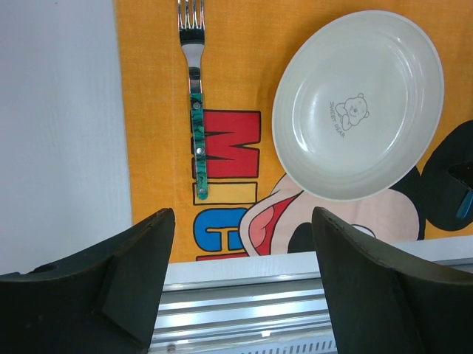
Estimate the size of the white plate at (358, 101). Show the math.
Physical size: about 19.8 cm
Edge pixels: (313, 194), (402, 17)
Size in the image = sqrt((402 - 313)^2 + (194 - 17)^2) = 198 px
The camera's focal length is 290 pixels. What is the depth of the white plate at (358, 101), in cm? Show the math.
Distance = focal length * physical size / size in the image = 290 * 19.8 / 198 = 29.0 cm
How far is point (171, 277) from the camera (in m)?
0.356
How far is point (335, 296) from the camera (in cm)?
11.2
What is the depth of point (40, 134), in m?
0.272
